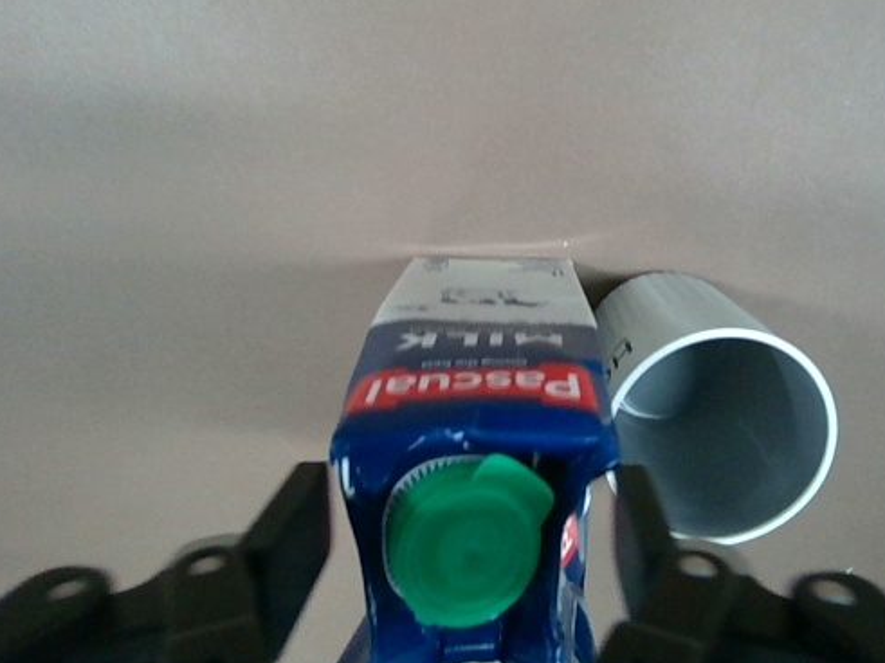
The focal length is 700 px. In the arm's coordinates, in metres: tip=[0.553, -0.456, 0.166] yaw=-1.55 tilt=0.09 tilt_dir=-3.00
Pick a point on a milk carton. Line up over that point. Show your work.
Milk carton: pixel (471, 449)
Going straight down, the gripper lands at: (470, 522)
Error right in the picture ≈ 0.002 m
Error up in the picture ≈ 0.025 m
Picture right, in the arm's axes = (cos(yaw), sin(yaw)) = (cos(-1.55), sin(-1.55)) = (0.021, -1.000)
Picture up, in the arm's axes = (-sin(yaw), cos(yaw)) = (1.000, 0.021)
Move = error right × picture right + error up × picture up = 0.002 × (0.021, -1.000) + 0.025 × (1.000, 0.021) = (0.025, -0.001) m
Target = tip + move = (0.553, -0.456) + (0.025, -0.001) = (0.578, -0.457) m
Distance to move = √(0.025² + (-0.001)²) = 0.025 m
Lined up before the move (within 0.02 m)? 0.025 ≥ 0.02, so no
